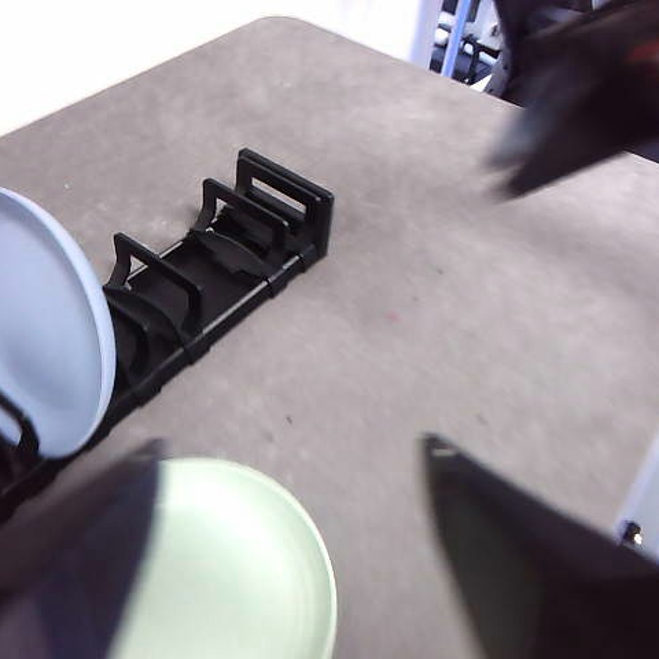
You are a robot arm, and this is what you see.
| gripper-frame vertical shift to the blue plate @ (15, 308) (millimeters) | 76 down |
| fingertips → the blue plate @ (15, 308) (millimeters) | 395 |
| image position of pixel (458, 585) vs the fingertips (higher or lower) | lower |
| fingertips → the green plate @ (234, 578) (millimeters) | 336 |
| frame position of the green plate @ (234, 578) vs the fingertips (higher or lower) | lower |
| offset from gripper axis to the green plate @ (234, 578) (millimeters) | 41 left; 241 down |
